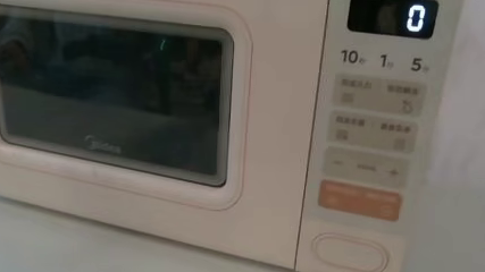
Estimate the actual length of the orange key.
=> roughly 2.3in
